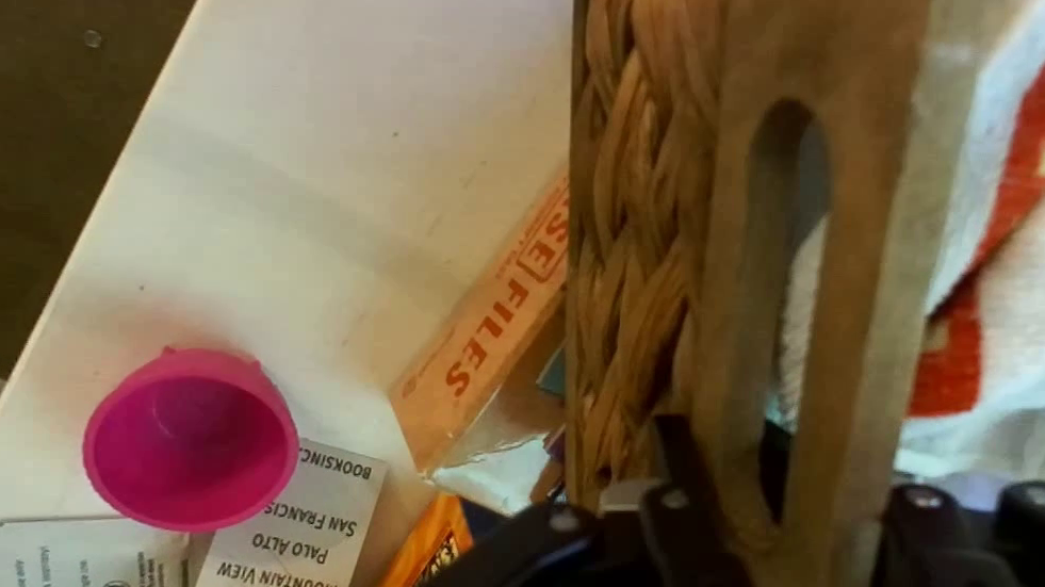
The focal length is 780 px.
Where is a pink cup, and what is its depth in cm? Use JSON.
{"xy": [192, 440], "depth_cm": 26.7}
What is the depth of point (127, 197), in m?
0.231
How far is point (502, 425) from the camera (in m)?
0.248
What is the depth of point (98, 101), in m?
1.129
